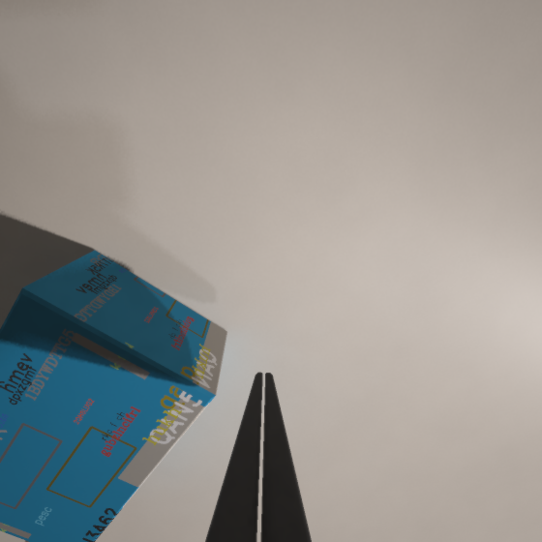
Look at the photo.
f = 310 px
Q: What's the straight-line gap from fingertip to the box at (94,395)? Answer in m. Return JSON.
A: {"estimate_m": 0.043}
Q: Should the end effector go left or right so it's aligned with the surface at (417,362)? Return JSON.
A: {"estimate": "right"}
Q: If the hand keeps moving straight where it points, how far until the fingertips are level with the surface at (348,500)? Answer in m. Return JSON.
A: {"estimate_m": 0.029}
Q: Is the surface at (207,117) to the gripper's left or to its right? Return JSON.
A: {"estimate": "left"}
Q: Does the end effector need a leftward or rightward shift to align with the surface at (348,500)? Return JSON.
A: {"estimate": "right"}
